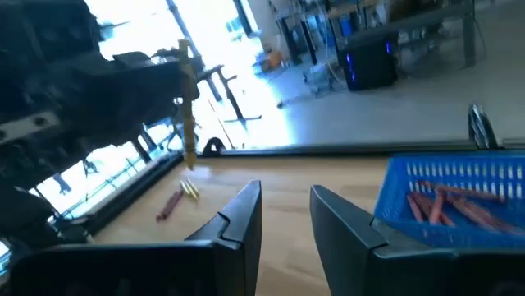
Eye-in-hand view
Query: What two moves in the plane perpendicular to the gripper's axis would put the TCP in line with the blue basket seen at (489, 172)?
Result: right 23.6cm, down 7.4cm
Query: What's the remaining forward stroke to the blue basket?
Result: approx. 17.1cm
